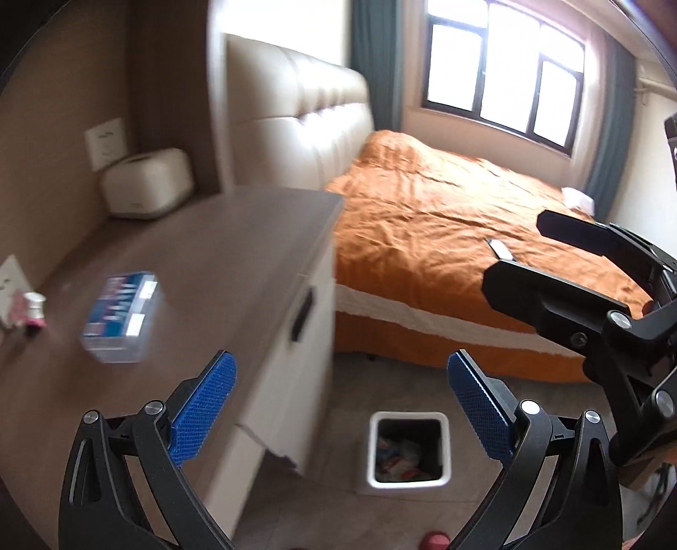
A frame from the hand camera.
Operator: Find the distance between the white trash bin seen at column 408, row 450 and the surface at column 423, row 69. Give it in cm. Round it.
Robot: 257 centimetres
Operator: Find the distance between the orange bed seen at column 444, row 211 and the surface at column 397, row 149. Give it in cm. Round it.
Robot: 70 centimetres
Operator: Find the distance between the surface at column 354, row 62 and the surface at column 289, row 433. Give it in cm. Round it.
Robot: 234 centimetres
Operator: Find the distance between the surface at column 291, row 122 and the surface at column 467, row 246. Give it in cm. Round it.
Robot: 67 centimetres
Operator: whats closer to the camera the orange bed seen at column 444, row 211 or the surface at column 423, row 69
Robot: the orange bed seen at column 444, row 211
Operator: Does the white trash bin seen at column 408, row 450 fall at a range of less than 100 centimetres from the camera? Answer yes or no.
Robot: yes
